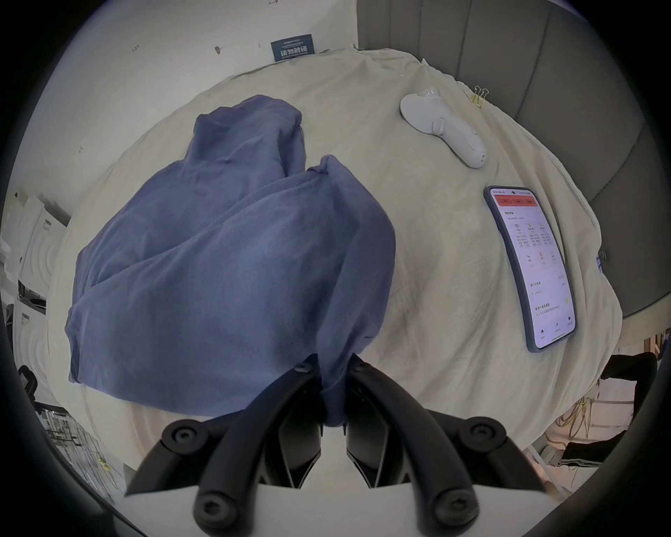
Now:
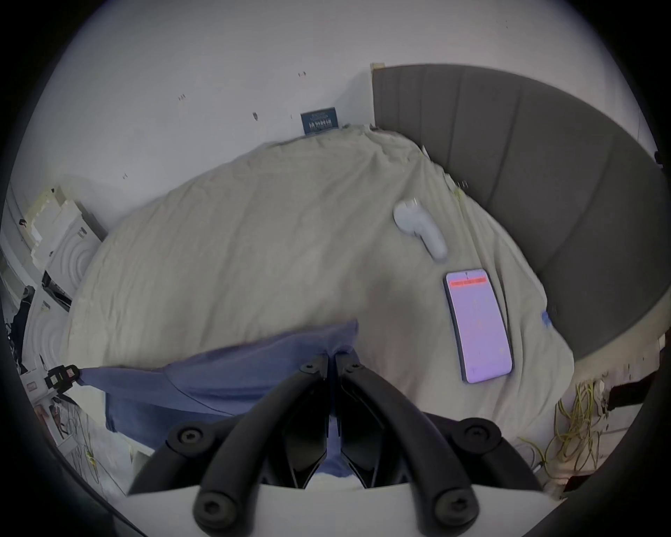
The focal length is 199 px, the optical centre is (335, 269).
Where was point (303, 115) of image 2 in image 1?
[274, 44]
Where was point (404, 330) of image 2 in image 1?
[447, 267]
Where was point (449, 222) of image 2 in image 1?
[475, 127]
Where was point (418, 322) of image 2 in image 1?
[465, 254]
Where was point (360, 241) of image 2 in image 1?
[355, 136]
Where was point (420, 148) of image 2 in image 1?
[420, 61]
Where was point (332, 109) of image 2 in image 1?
[308, 36]
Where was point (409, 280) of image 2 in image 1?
[439, 189]
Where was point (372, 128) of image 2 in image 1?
[357, 49]
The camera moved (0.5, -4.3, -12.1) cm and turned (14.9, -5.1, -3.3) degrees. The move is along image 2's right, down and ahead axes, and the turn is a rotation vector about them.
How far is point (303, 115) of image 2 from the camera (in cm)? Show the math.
Match in image 1: (274, 44)
Lens distortion: too large to triangulate
Depth: about 80.1 cm
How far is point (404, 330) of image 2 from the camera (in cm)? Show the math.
Match in image 1: (447, 267)
Lens distortion: too large to triangulate
Depth: about 24.4 cm
